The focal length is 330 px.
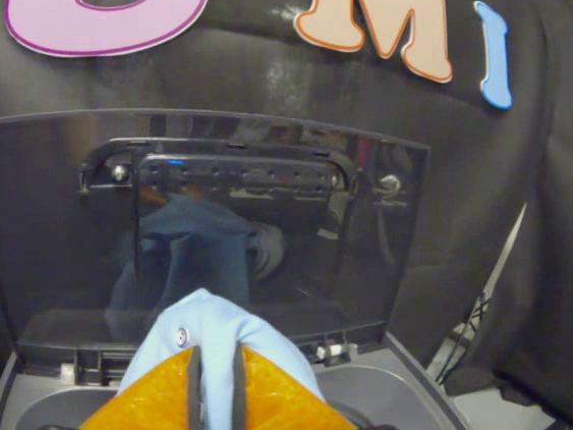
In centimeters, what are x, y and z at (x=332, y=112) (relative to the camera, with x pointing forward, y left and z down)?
(42.7, -6.5, -15.6)

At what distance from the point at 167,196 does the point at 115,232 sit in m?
0.047

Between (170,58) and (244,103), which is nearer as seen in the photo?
(170,58)

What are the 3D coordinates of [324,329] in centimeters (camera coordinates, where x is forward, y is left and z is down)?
(30.1, -3.9, 12.4)

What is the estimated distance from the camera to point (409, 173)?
0.878 ft

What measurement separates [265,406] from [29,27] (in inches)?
18.66

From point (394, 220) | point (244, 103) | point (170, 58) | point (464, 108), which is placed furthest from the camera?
point (464, 108)

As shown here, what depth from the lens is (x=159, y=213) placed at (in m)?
0.207

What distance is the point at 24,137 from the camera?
15.6 centimetres

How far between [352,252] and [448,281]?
1.728 ft

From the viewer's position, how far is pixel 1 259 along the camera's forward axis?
0.174m

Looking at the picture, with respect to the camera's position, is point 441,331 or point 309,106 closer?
point 309,106

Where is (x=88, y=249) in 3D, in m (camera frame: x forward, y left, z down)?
(0.199, 0.135, 0.027)

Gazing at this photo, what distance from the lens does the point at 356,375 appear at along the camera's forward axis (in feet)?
0.924

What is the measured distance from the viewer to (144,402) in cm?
8.3

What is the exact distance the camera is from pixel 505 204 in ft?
2.186

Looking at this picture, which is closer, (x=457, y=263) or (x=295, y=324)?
(x=295, y=324)

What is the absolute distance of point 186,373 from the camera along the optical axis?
0.105 meters

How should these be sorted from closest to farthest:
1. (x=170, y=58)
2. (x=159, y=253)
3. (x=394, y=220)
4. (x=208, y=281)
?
(x=159, y=253)
(x=208, y=281)
(x=394, y=220)
(x=170, y=58)

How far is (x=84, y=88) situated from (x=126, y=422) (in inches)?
15.41

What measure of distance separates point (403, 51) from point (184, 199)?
1.376ft

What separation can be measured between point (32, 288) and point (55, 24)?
0.346 m

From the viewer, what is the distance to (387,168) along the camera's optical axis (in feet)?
0.841
